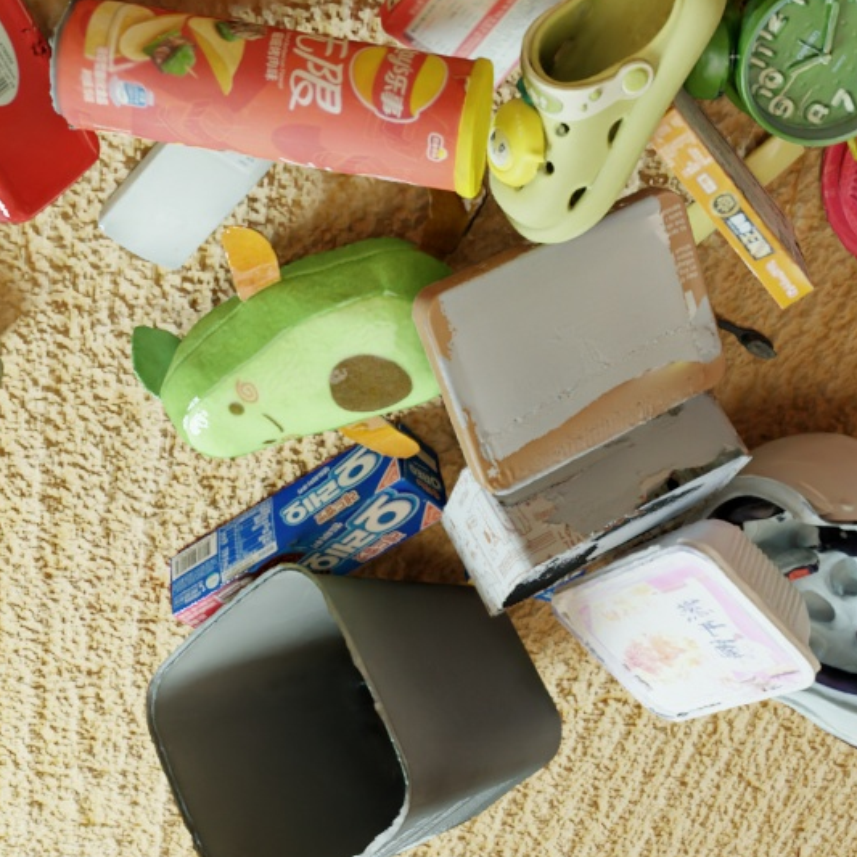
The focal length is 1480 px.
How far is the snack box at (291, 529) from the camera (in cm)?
103.5
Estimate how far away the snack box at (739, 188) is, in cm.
86.5
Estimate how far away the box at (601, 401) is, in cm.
91.0
